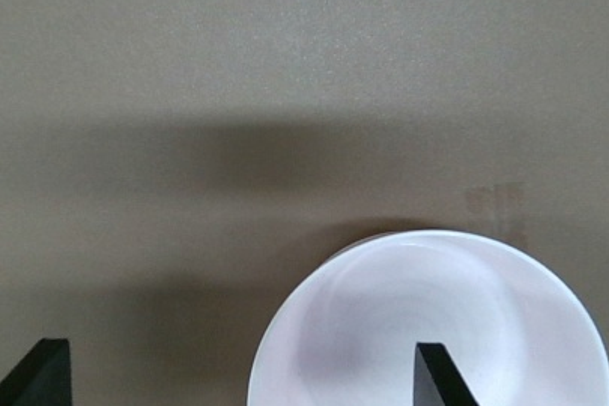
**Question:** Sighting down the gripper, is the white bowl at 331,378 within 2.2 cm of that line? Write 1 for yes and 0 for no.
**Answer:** 0

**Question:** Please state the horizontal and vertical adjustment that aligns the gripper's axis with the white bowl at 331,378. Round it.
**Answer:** The in-plane displacement from the gripper axis to the white bowl at 331,378 amounts to 3 cm to the right and 4 cm down.

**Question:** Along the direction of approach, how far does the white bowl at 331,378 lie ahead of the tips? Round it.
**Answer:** To be level with the white bowl at 331,378, the gripper must still advance 7 cm.

